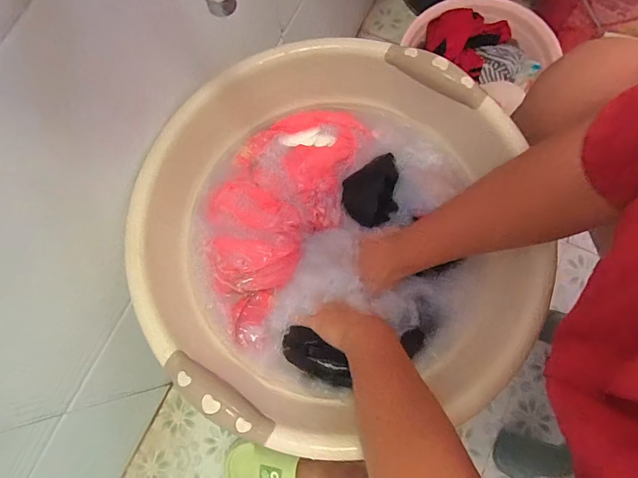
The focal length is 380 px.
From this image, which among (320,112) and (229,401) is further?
(320,112)

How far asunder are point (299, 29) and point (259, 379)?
893 millimetres

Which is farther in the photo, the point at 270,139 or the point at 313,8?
the point at 313,8

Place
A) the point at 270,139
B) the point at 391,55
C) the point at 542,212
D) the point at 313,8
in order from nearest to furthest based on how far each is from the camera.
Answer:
1. the point at 542,212
2. the point at 391,55
3. the point at 270,139
4. the point at 313,8

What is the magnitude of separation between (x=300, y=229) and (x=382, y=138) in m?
0.16

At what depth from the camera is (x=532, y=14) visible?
0.82 meters

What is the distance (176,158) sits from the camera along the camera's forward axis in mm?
445

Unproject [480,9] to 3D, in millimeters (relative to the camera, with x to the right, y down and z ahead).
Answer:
(355, -503, 835)

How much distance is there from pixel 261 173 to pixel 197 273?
14.3 centimetres

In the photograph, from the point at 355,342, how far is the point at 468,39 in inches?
28.67

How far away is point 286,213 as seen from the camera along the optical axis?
0.47m

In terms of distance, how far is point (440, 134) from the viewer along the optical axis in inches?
18.42

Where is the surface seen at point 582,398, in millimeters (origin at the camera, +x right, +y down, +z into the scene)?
(169, 102, 243)

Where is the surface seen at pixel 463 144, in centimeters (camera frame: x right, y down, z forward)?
(17.5, -11.4, 45.9)

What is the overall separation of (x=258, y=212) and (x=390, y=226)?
0.530 ft

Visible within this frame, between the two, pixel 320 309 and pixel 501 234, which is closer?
pixel 501 234

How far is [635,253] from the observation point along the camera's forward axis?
228 mm

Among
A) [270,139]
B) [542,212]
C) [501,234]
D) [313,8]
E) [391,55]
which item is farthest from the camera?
[313,8]

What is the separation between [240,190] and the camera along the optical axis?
0.47m

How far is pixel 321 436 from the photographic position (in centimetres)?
34.6

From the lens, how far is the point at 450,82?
15.94 inches

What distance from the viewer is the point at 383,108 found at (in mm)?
486

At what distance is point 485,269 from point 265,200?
264 mm
